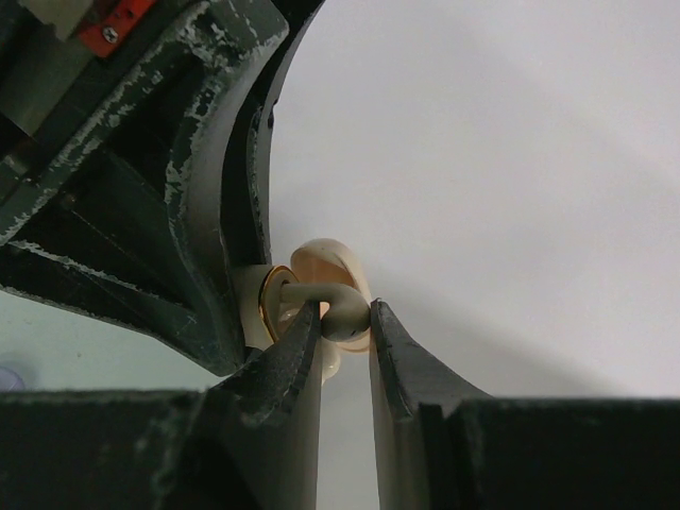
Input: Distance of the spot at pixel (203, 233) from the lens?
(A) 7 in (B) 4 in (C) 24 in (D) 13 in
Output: B
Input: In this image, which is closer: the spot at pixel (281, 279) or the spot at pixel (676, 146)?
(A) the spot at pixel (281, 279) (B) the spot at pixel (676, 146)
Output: A
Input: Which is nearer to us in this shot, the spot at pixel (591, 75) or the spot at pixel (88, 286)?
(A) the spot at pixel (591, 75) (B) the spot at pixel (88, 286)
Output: B
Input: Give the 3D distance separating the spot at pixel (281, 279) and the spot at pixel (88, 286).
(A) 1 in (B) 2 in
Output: B
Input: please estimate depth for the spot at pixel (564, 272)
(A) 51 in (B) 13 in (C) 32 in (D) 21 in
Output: D
